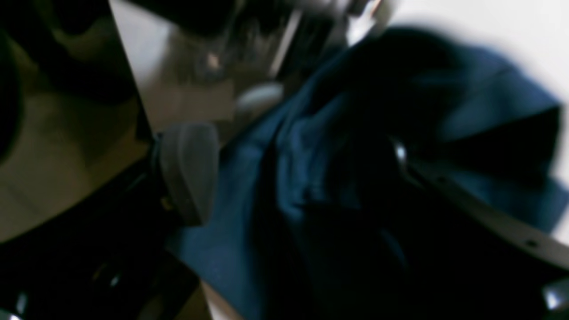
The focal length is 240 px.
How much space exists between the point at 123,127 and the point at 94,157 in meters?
0.157

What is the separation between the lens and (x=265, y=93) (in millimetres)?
173

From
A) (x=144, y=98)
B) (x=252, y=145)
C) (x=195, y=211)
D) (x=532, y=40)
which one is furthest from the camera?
(x=532, y=40)

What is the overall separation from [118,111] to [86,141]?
0.163m

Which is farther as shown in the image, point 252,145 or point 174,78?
point 174,78

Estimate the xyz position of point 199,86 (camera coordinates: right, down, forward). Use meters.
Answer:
(-0.064, -0.055, 0.181)

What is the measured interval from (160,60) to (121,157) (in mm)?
947

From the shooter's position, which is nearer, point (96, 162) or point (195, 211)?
point (195, 211)

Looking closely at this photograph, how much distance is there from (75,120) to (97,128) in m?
0.086

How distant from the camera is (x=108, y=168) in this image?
0.942 m

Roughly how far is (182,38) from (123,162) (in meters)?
0.950

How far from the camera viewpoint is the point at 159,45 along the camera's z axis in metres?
0.183

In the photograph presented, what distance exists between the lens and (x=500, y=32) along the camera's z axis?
0.214 meters

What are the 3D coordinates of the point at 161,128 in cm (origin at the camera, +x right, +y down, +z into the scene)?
(-8.9, -2.3, 17.5)

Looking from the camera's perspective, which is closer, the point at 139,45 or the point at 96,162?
the point at 139,45

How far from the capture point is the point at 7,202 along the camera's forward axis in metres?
0.853

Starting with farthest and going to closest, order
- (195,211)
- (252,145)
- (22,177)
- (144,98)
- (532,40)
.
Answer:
(22,177) > (532,40) > (144,98) > (252,145) > (195,211)

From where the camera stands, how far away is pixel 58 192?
2.951 ft

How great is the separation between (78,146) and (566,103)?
1.277 metres

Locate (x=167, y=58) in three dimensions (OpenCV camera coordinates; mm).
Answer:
(-88, -76, 182)

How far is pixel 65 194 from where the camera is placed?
90.5 cm

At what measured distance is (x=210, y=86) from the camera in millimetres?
182

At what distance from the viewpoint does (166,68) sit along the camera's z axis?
0.181m
